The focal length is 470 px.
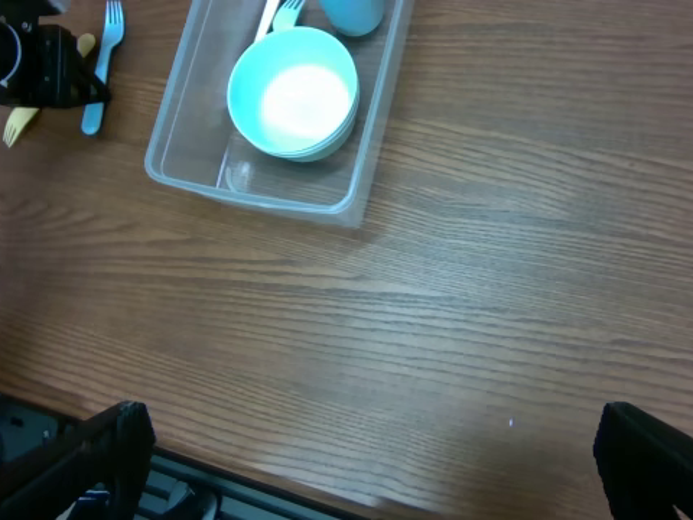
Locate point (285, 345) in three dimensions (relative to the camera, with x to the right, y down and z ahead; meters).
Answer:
(-0.058, 0.081, 0.447)

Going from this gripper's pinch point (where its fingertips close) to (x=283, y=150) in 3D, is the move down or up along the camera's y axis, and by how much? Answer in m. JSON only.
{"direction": "up", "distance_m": 0.132}

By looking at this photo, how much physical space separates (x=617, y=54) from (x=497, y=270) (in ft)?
0.775

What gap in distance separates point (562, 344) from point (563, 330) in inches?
0.49

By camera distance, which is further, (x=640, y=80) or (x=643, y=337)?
(x=640, y=80)

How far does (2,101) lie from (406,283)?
0.418 metres

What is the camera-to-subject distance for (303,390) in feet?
1.428

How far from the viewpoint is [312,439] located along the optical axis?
42.6cm

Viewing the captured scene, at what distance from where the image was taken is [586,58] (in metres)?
0.431

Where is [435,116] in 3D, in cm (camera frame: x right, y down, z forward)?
(8.7, -14.1, 45.4)

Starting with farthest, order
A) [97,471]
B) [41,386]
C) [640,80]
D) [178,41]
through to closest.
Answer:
[178,41]
[41,386]
[640,80]
[97,471]

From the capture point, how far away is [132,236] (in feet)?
1.657

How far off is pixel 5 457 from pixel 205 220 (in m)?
0.296

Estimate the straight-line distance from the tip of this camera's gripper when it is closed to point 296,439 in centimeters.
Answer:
36.1

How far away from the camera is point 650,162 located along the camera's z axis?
40.3 cm

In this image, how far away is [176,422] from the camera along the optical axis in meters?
0.457

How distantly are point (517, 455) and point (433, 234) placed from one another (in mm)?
203

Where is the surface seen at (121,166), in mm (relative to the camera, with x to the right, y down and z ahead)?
(-246, -102, 523)

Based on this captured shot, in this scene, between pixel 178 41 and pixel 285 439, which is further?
pixel 178 41

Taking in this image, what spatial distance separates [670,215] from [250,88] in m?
0.397

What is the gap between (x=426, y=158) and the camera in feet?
1.471

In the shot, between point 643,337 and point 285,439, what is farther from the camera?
point 285,439

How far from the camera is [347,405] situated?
0.424 m

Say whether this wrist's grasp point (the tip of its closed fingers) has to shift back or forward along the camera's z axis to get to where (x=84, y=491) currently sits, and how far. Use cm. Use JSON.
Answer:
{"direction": "back", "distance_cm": 1.8}

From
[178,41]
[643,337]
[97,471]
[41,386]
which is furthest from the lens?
[178,41]

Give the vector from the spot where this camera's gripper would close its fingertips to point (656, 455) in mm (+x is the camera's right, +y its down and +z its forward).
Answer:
(46, -3, -22)

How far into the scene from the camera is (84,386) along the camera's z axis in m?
0.486
